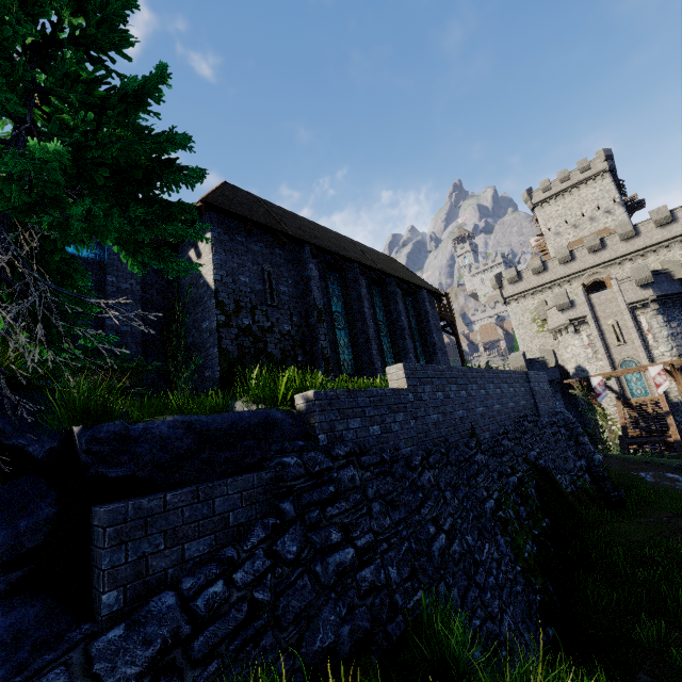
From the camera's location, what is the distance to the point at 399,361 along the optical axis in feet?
53.6

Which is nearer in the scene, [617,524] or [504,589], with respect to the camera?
[504,589]

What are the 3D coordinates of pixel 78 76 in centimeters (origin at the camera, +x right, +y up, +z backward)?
(-380, 383, -494)

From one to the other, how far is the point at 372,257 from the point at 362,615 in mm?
16320

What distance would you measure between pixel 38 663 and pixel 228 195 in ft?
41.6

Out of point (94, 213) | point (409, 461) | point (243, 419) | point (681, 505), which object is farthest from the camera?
point (681, 505)

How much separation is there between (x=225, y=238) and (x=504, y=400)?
1136 centimetres

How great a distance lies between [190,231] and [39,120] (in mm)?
3144

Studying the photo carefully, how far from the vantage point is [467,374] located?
1077 cm

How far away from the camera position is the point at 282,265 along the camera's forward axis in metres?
12.8

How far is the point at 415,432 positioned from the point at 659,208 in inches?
1762

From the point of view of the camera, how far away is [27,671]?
9.31 feet

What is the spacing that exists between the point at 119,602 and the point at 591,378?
110ft

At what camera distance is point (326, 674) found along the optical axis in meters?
3.85

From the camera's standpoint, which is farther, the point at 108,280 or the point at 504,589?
the point at 108,280

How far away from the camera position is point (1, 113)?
4258mm

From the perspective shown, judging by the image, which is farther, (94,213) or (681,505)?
(681,505)

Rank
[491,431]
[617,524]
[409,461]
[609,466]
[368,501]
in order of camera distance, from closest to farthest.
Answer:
[368,501] → [409,461] → [491,431] → [617,524] → [609,466]

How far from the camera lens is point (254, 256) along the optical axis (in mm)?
11898

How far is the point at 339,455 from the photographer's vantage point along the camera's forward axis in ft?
18.9

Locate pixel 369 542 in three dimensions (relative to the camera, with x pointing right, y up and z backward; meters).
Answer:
(0.45, -3.18, -5.38)

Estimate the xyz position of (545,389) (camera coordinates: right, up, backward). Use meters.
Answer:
(10.05, -2.39, -16.80)

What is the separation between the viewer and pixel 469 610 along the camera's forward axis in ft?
20.6
